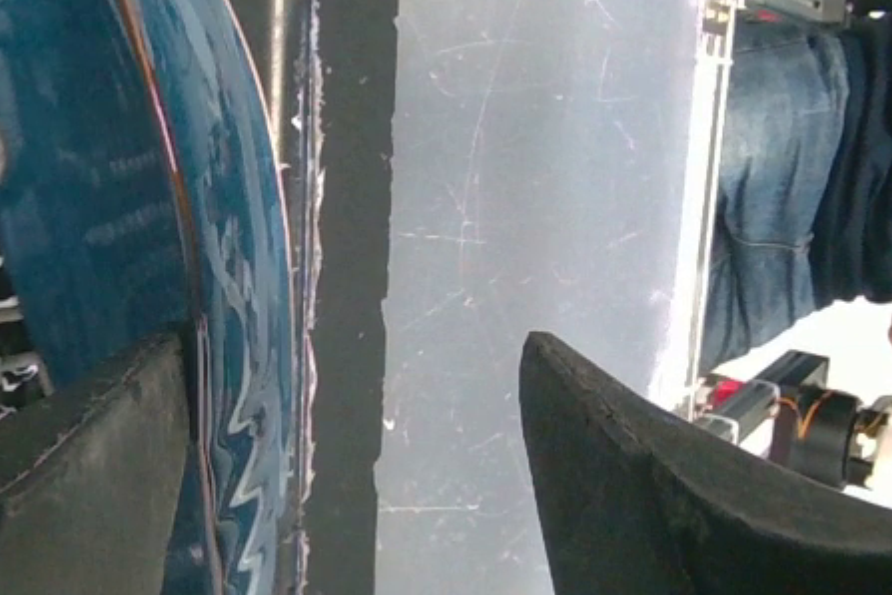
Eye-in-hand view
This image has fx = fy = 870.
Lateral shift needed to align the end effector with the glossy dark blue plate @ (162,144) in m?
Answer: The horizontal offset in the image from the tool tip to the glossy dark blue plate @ (162,144) is 0.033m to the left.
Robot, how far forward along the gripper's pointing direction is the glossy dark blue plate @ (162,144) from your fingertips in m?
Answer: Moving straight along its axis, the tool tip reaches the level of the glossy dark blue plate @ (162,144) after 0.025m.
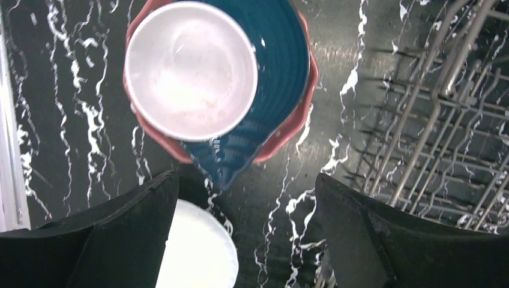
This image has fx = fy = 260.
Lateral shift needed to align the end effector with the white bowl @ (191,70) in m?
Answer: The horizontal offset in the image from the tool tip to the white bowl @ (191,70) is 0.047m to the left.
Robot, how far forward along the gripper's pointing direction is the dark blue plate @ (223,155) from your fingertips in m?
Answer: Moving straight along its axis, the tool tip reaches the level of the dark blue plate @ (223,155) after 0.083m.
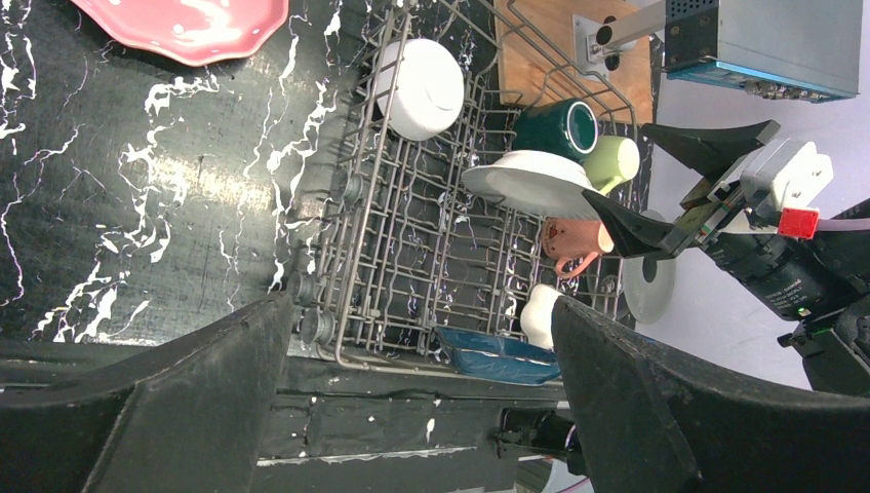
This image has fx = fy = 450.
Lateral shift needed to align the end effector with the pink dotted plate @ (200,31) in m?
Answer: The horizontal offset in the image from the tool tip to the pink dotted plate @ (200,31) is 0.193m to the left.
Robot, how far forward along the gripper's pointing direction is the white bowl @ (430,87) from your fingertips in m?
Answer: Moving straight along its axis, the tool tip reaches the level of the white bowl @ (430,87) after 0.343m.
